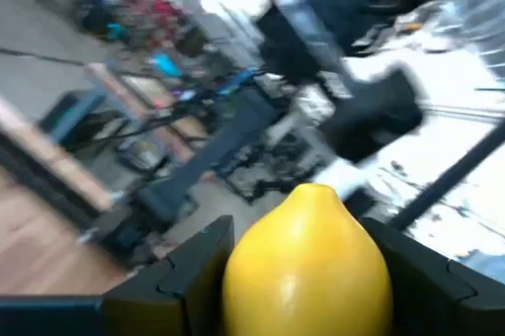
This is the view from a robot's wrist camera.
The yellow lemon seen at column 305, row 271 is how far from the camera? 69 mm
